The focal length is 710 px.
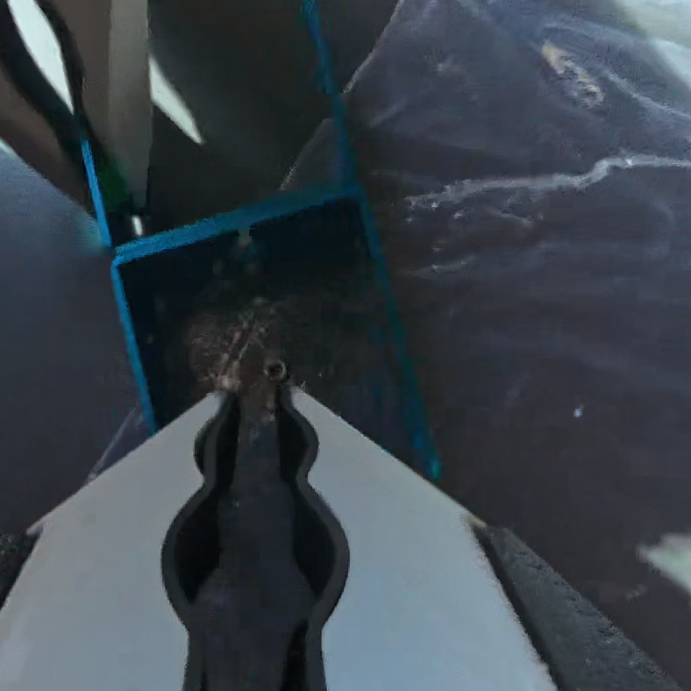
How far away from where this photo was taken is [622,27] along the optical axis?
0.189 meters

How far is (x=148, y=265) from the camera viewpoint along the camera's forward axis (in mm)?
159

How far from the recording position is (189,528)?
0.093 metres

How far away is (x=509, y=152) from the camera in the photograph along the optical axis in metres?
0.183

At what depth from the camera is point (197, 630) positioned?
0.157 meters

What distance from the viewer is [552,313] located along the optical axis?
0.173 metres

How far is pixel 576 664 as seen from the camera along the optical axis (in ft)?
0.243
